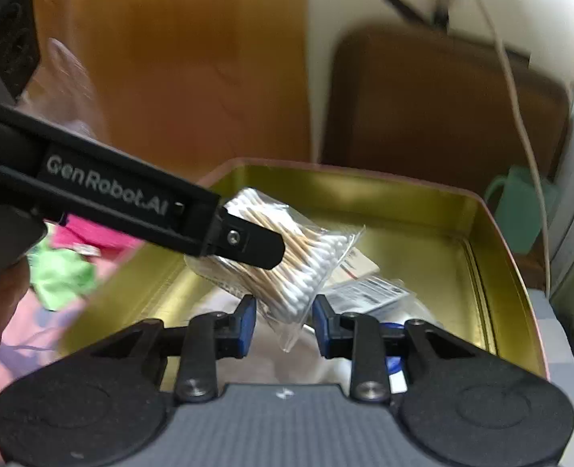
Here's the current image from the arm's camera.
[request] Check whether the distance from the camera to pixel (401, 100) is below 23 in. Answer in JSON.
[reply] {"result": true}
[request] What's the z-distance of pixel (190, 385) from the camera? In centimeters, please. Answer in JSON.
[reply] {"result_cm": 6.2}
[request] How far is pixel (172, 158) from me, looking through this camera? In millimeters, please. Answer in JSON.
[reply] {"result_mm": 392}
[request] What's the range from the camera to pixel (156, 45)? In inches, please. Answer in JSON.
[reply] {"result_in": 11.5}
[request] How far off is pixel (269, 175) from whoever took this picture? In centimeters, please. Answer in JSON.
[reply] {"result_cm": 33.4}
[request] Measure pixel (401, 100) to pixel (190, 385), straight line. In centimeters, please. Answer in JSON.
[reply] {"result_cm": 31.9}
